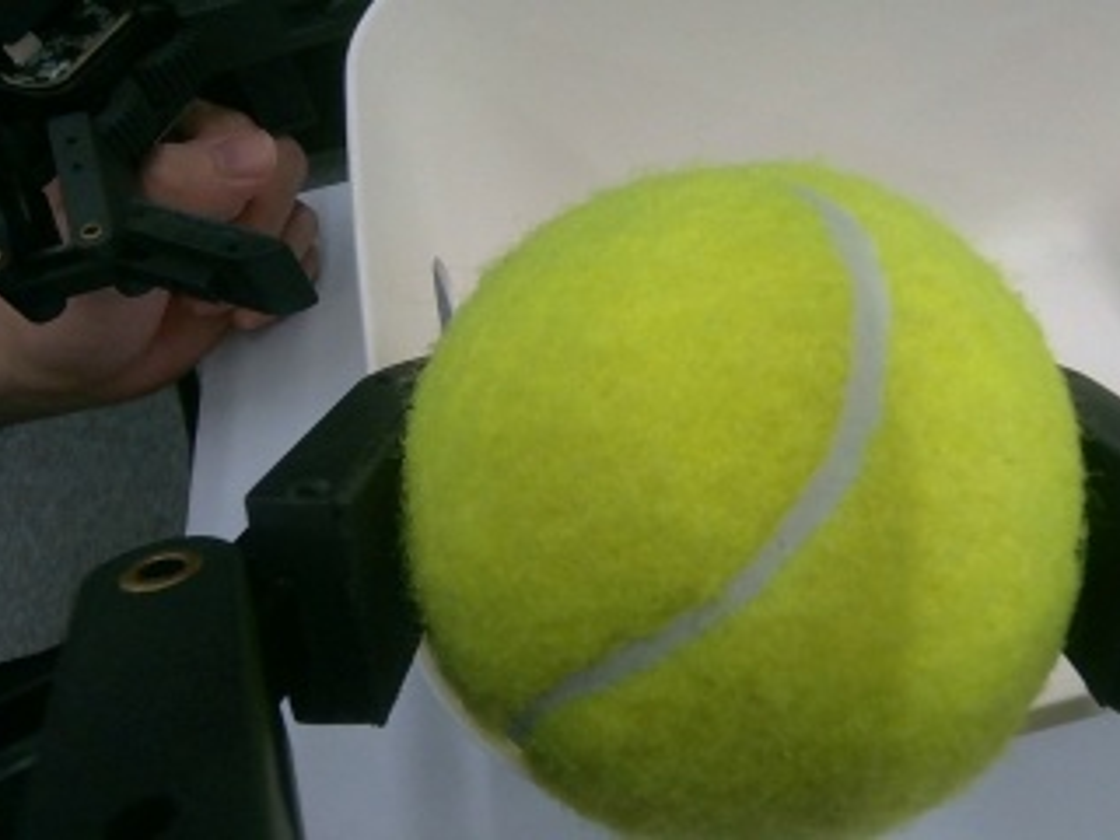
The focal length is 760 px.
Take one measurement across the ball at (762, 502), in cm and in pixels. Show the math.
Real size ≈ 6.3 cm
Opposite edges: (407, 502), (1083, 502)
Size in pixels = 1083 − 407 = 676 px
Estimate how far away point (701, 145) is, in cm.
23.4
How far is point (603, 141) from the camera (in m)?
0.22
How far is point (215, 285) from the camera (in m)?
0.19
